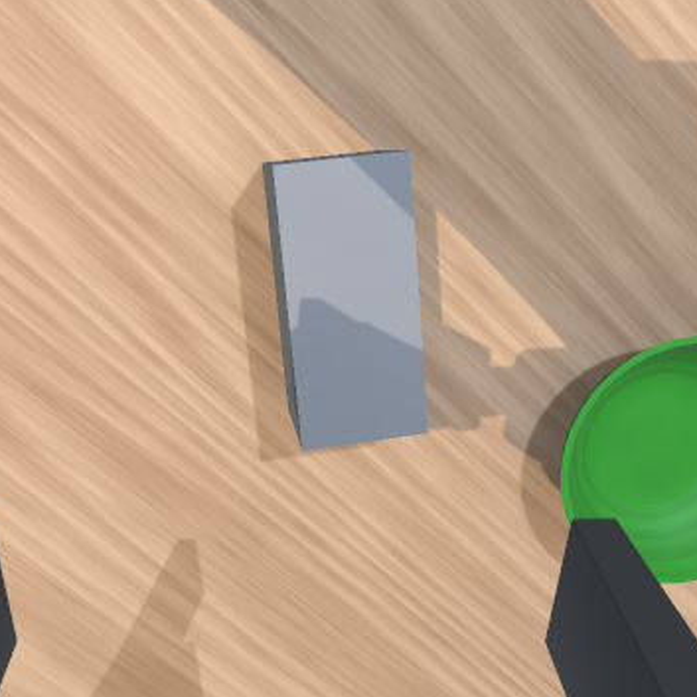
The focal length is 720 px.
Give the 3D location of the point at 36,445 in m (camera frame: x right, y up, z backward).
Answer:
(-0.121, -0.037, -0.271)

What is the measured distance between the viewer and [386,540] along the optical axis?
0.31 metres

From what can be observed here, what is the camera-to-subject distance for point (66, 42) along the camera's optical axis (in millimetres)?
234

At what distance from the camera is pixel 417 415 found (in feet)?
0.84

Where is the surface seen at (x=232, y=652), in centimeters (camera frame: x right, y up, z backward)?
(-5.0, -12.8, -31.3)

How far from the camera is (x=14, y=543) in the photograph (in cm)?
28.0

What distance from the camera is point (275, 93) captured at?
9.98 inches

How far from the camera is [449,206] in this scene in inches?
10.96

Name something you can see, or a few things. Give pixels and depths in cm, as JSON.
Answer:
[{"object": "block", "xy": [348, 297], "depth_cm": 23.9}, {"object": "bowl", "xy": [690, 453], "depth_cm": 32.6}]

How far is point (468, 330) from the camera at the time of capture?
294 mm

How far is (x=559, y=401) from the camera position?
311 mm
